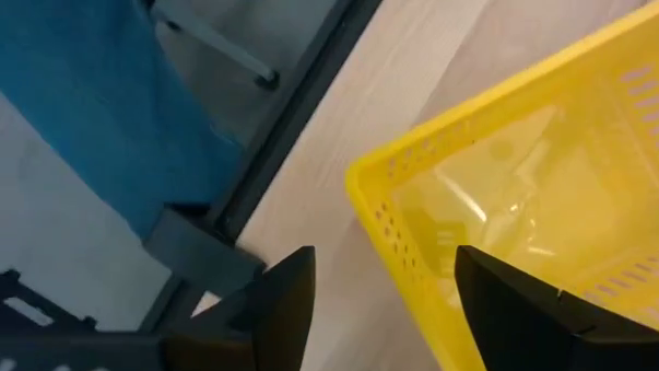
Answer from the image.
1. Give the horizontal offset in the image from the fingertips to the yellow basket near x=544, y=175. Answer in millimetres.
83mm right
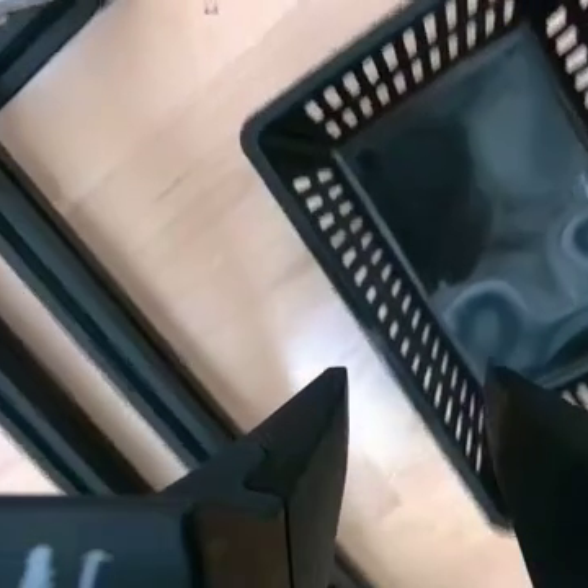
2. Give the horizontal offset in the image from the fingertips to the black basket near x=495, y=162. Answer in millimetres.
36mm right
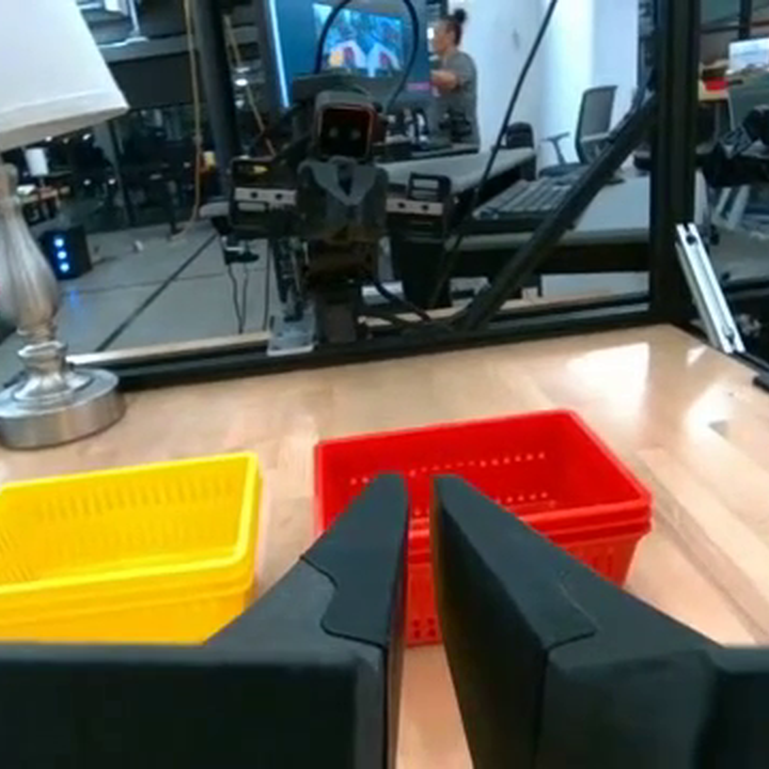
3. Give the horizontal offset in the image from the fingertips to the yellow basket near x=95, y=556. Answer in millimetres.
162mm left
